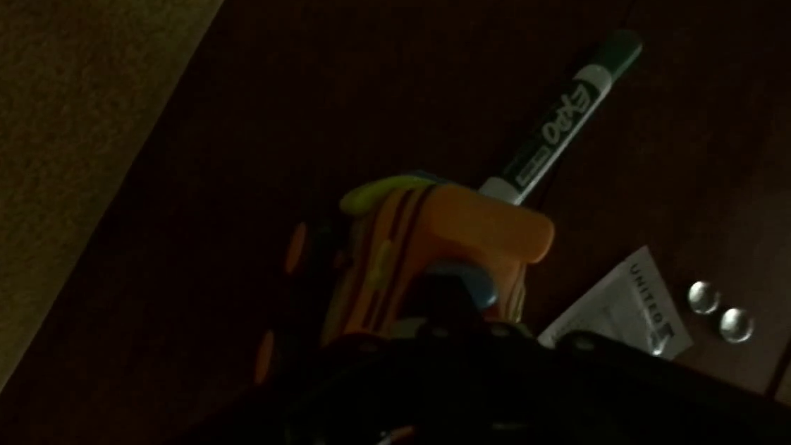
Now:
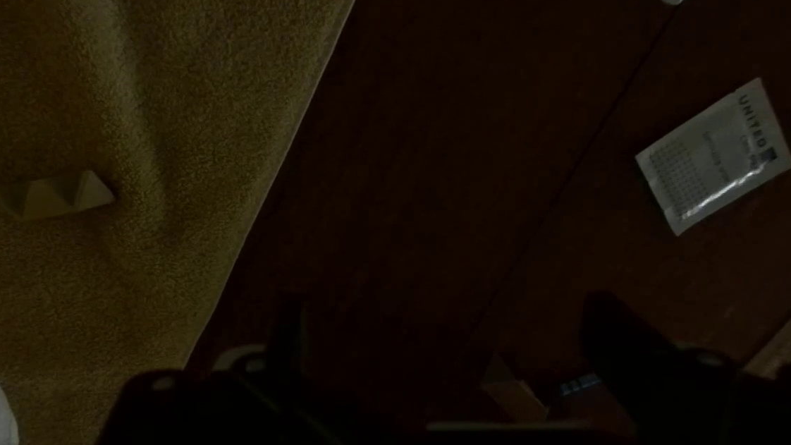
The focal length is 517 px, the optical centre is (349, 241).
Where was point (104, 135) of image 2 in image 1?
out of view
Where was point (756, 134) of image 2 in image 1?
[651, 308]
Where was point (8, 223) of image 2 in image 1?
out of view
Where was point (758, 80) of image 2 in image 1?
[645, 249]
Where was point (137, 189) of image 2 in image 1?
out of view
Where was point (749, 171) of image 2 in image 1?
[652, 350]
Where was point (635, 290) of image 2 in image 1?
out of view
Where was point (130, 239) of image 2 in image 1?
out of view
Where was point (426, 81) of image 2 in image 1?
[269, 238]
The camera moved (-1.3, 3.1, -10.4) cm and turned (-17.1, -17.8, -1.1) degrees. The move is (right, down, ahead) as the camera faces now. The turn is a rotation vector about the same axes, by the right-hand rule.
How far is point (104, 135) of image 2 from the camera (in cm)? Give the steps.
Match in image 1: out of view, so can't triangulate
Depth: about 29.4 cm
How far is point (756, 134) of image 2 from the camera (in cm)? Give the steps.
Match in image 1: (651, 308)
Lens distortion: small
Corrected for the turn = (651, 308) rotated by (17.1, 17.8, 1.1) degrees = (927, 157)
Parallax in x = 927 - 756 = 171 px
Pixels from centre = 927 - 349 = 578 px
Depth = (focal length * move right - pixels from centre * move ahead) / parallax = (517 * (-1.3) - 578 * (-10.4)) / 171 = (-672.1 - (-6011.2)) / 171 = 5339.1 / 171 = 31.2 cm
